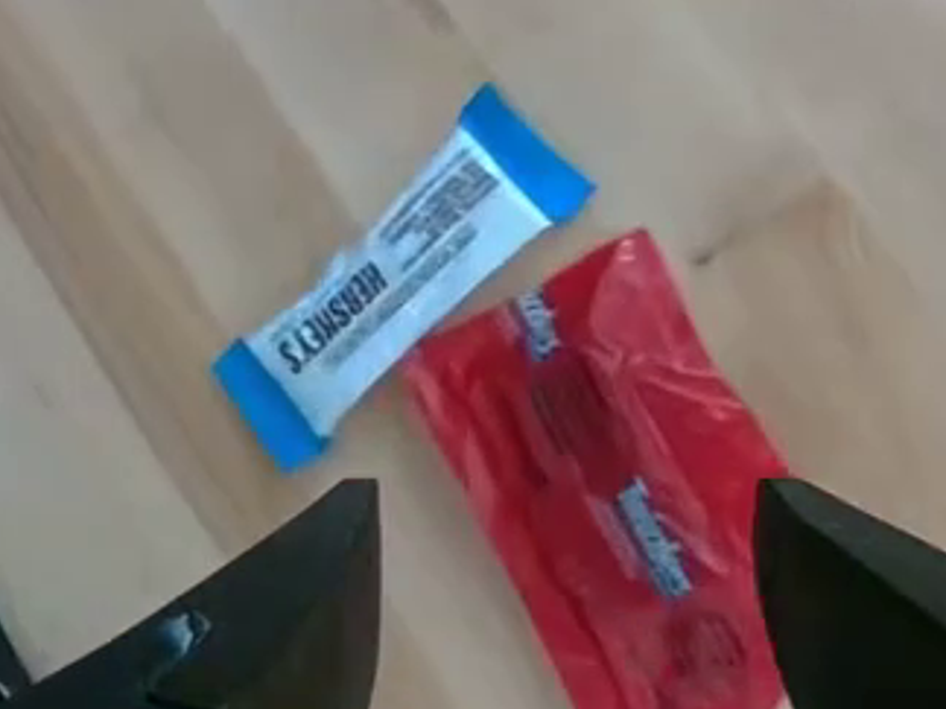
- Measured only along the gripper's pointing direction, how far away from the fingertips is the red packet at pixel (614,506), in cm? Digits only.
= 8.0
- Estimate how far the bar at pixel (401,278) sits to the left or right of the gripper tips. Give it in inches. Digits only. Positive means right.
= -1.3
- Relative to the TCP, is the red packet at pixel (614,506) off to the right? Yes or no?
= Yes
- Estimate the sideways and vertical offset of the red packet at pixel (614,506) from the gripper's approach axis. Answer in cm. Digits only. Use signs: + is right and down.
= 1.2, 4.1
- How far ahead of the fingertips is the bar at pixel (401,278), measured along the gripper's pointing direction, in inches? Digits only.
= 4.2
